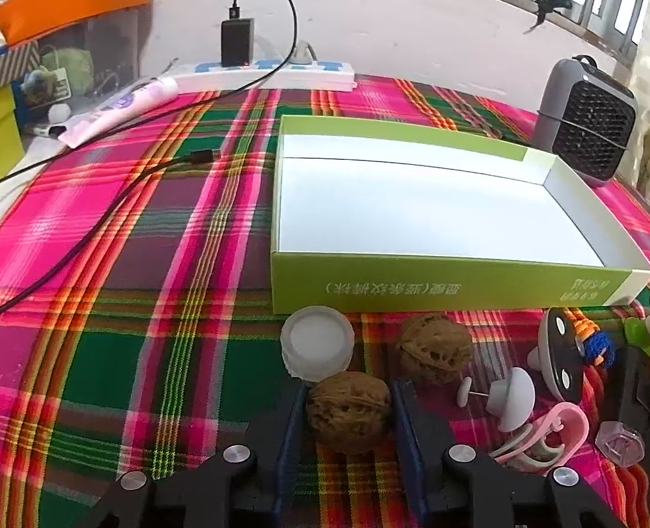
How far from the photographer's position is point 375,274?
0.135m

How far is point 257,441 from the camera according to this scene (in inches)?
3.19

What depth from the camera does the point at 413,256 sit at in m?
0.130

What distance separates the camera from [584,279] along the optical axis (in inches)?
5.87

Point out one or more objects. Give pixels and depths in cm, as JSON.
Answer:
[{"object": "white cap", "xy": [318, 343], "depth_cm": 12.3}, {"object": "table", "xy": [123, 367], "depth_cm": 12.5}]

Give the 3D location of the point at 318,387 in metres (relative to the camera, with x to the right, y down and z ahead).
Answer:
(-0.002, 0.041, 0.111)

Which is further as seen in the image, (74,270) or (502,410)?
(74,270)

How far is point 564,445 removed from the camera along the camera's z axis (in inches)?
3.89

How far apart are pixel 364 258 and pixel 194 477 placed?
9.3cm

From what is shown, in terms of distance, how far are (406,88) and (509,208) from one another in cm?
31.3

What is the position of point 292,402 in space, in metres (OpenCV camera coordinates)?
(-0.010, 0.042, 0.099)

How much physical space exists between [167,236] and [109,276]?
4.1 cm

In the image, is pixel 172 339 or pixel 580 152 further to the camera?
pixel 580 152

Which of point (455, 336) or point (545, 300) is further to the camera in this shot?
point (545, 300)

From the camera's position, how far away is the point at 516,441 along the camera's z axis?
98 mm

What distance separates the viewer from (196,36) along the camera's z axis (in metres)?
0.469

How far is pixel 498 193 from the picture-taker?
0.248 meters

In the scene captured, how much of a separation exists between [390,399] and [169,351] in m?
0.092
